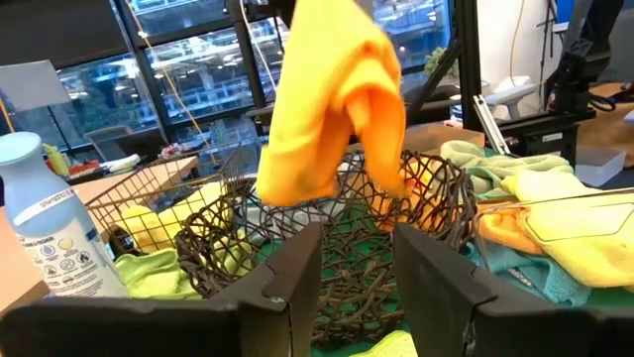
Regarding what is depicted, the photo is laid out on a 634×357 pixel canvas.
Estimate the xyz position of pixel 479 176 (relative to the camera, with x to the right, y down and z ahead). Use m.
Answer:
(0.238, -0.008, 0.475)

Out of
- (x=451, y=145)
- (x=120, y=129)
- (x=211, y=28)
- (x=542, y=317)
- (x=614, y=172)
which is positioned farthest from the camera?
(x=211, y=28)

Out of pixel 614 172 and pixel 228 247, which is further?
pixel 614 172

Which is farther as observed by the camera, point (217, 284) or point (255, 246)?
point (255, 246)

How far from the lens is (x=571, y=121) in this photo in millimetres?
731

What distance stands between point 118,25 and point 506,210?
3988mm

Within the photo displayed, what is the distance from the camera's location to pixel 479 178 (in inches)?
18.64

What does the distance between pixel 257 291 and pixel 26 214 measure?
35.5 centimetres

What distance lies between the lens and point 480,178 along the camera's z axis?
0.465 meters

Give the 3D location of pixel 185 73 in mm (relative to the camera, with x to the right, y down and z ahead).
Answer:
(-1448, -1163, 3444)

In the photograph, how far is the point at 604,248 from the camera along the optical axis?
274 millimetres

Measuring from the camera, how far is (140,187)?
1.010 m

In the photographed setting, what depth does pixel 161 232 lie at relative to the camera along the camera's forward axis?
21.08 inches

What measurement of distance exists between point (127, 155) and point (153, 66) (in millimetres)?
1455

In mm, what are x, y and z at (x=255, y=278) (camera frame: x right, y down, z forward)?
(-14, 20, 67)

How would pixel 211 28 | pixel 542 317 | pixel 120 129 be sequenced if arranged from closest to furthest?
pixel 542 317, pixel 120 129, pixel 211 28

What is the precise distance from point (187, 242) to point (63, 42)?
4.010 metres

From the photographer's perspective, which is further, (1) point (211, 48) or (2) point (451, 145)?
(1) point (211, 48)

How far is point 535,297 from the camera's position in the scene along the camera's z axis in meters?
0.061

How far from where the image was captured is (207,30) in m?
3.395

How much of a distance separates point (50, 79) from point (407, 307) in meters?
4.126

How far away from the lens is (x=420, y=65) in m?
3.464

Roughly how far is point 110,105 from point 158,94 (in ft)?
1.717
